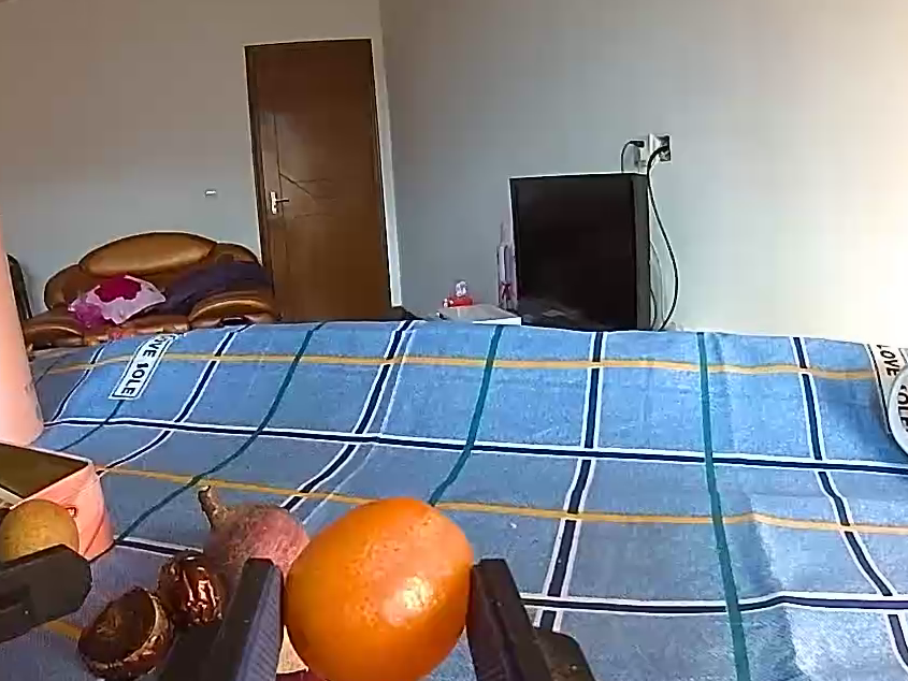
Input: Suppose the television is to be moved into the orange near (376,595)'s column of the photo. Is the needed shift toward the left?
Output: Yes.
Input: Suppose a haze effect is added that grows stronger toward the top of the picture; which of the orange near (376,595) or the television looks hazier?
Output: The television.
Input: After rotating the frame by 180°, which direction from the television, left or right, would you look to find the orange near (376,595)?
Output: Right.
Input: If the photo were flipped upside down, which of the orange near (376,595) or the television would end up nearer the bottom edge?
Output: The television.
